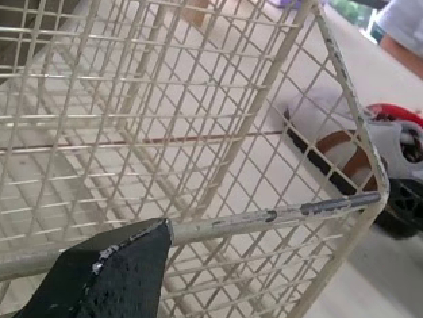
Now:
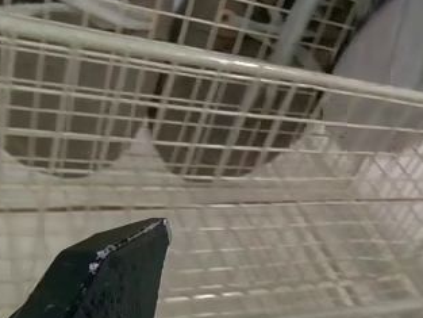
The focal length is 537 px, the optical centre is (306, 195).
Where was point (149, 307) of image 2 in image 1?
on the gripper
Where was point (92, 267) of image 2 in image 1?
on the gripper
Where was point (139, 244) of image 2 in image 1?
on the gripper
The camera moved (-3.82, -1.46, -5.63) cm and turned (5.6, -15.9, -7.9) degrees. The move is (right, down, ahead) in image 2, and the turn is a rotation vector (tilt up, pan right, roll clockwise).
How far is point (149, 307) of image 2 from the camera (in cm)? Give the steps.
Match in image 1: it moves with the camera, so can't triangulate
Depth ~ 9.0 cm
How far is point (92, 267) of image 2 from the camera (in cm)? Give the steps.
Match in image 1: it moves with the camera, so can't triangulate
Depth ~ 7.1 cm
